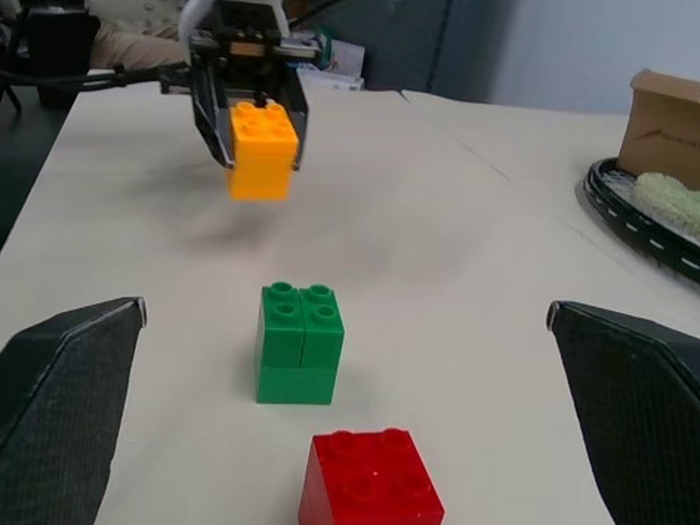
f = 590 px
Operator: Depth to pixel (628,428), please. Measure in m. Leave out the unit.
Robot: 0.079
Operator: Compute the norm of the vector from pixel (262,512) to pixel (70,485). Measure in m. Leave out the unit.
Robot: 0.130
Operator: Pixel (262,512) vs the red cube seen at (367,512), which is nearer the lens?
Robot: red cube seen at (367,512)
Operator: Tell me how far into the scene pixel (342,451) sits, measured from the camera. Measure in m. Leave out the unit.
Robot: 0.161
